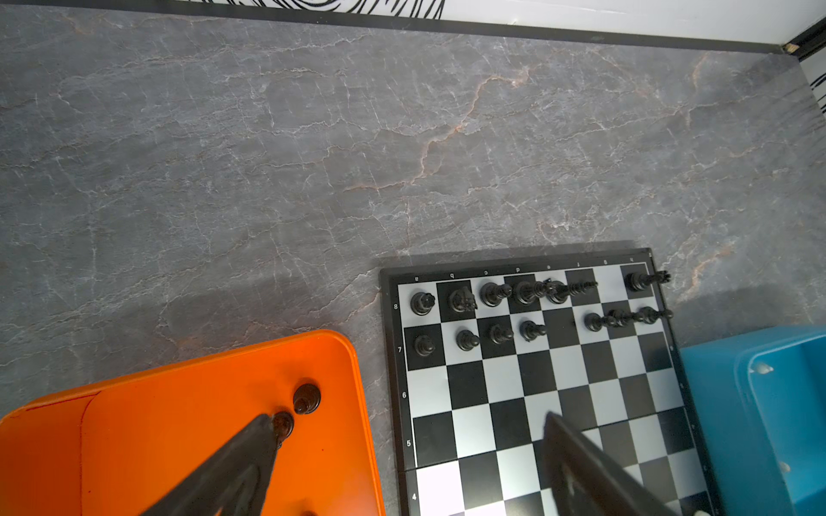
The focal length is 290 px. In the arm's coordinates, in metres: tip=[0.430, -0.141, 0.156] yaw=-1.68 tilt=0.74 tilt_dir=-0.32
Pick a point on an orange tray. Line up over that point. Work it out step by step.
Orange tray: pixel (179, 425)
Spot straight below the gripper: (373, 378)
Offset right in the picture ≈ -0.135 m
Offset up in the picture ≈ -0.026 m
Picture right, in the arm's axes = (cos(yaw), sin(yaw)) = (cos(-1.68), sin(-1.68)) = (-0.109, -0.994)
Picture up, in the arm's axes = (-sin(yaw), cos(yaw)) = (0.994, -0.109)
Move = offset right * picture right + offset up * picture up = -0.135 * (-0.109, -0.994) + (-0.026) * (0.994, -0.109) = (-0.011, 0.137) m
New position = tip + move = (0.430, -0.141) + (-0.011, 0.137) = (0.419, -0.004) m
Distance to move = sqrt((-0.011)^2 + 0.137^2) = 0.137 m
Already lined up (within 0.02 m)? 0.137 >= 0.02, so no
